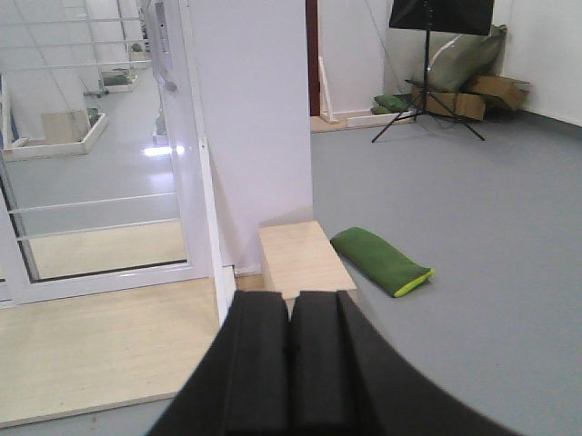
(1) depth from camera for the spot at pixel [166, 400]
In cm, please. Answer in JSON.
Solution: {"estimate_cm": 125.7}
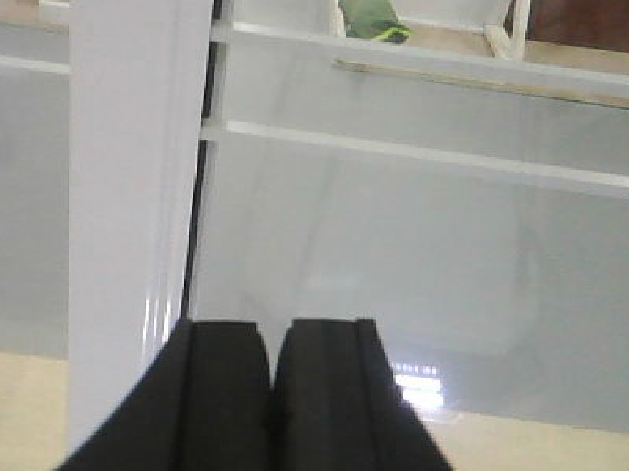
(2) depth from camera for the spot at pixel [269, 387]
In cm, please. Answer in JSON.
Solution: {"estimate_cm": 10.1}
